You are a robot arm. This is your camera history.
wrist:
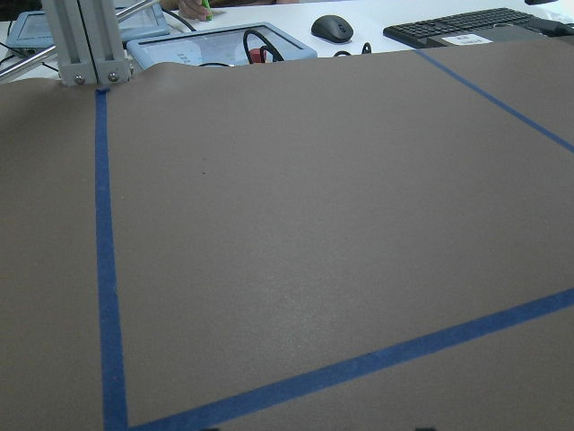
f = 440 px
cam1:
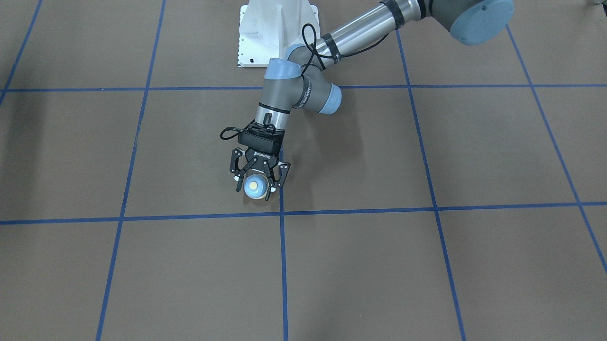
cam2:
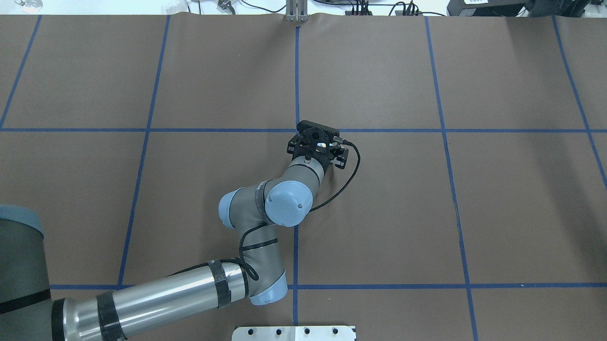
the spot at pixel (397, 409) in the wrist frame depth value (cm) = 20.1
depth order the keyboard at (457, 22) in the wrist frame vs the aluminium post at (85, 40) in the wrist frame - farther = keyboard
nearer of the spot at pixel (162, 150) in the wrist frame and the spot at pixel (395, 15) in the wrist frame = spot at pixel (162, 150) in the wrist frame
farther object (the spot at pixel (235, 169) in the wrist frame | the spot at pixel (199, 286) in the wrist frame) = spot at pixel (235, 169) in the wrist frame
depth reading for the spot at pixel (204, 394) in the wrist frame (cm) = 20.3
